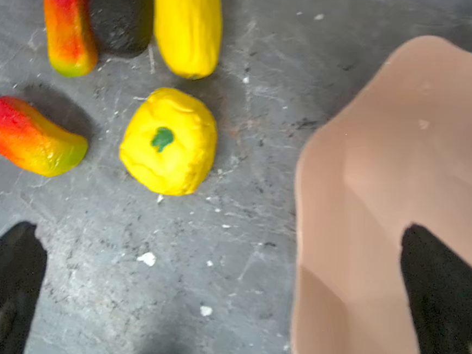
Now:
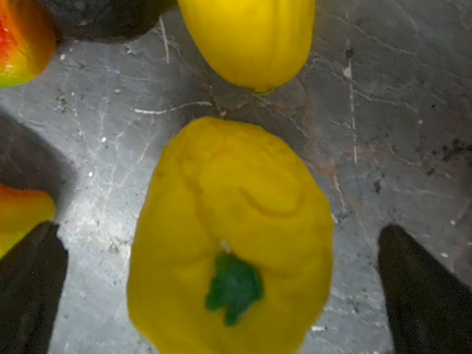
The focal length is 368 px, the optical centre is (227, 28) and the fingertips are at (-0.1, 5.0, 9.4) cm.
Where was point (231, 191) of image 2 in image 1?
[166, 105]
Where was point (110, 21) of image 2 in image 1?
[125, 40]
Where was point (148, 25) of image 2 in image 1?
[143, 48]
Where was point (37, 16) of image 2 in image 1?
[92, 43]
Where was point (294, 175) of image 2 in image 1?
[196, 105]
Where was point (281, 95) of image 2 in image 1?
[211, 91]
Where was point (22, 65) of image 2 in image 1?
[83, 64]
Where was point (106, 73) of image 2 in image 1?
[120, 78]
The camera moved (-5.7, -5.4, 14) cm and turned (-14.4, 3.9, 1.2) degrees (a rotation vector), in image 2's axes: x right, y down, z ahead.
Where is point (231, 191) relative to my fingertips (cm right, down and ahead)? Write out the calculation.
In image 1: (166, 105)
Lens distortion: small
Without the rotation = (166, 105) rotated by (14.4, -3.9, -1.2) degrees = (142, 13)
Disparity in y = 13 - 191 = -178 px
Pixels from centre = 13 - 28 = -15 px
Depth = (focal length * move down - pixels from centre * move ahead) / disparity = (368 * (-5.4) - (-15) * 14) / (-178) = (-1987.2 - (-210)) / (-178) = -1777.2 / (-178) = 10.0 cm
Right of the camera: about 0.1 cm
Down from the camera: about 4.1 cm
From the fingertips = (right, down, depth) - fingertips = (0.1, 4.1, 10.0) - (-0.1, 5.0, 9.4) = (0.2, -0.9, 0.6) cm
Between the fingers? maybe
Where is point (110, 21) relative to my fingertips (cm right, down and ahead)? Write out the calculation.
In image 1: (125, 40)
Lens distortion: small
Without the rotation = (125, 40) rotated by (14.4, -3.9, -1.2) degrees = (94, -52)
Disparity in y = -52 - 21 = -73 px
Pixels from centre = -52 - 28 = -80 px
Depth = (focal length * move down - pixels from centre * move ahead) / disparity = (368 * (-5.4) - (-80) * 14) / (-73) = (-1987.2 - (-1120)) / (-73) = -867.2 / (-73) = 11.9 cm
Right of the camera = (x - centre x) * depth / focal length = (110 - 227) * 11.9 / 368 = -3.8 cm
Down from the camera = (y - centre y) * depth / focal length = (21 - 28) * 11.9 / 368 = -0.2 cm
From the fingertips = (right, down, depth) - fingertips = (-3.8, -0.2, 11.9) - (-0.1, 5.0, 9.4) = (-3.7, -5.2, 2.5) cm
Between the fingers? no
